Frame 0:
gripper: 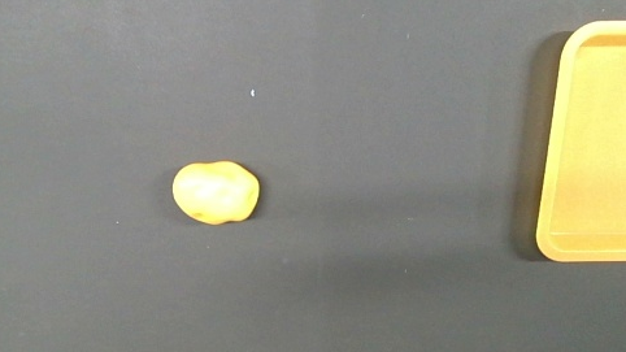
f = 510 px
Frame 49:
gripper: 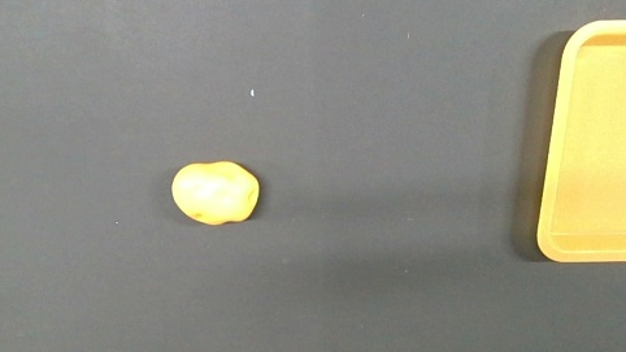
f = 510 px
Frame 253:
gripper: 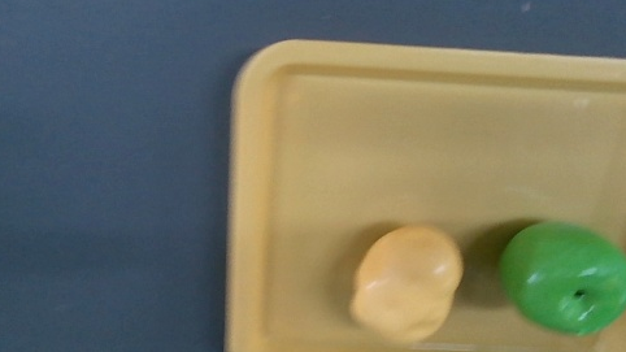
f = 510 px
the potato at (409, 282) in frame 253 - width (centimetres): 6.9
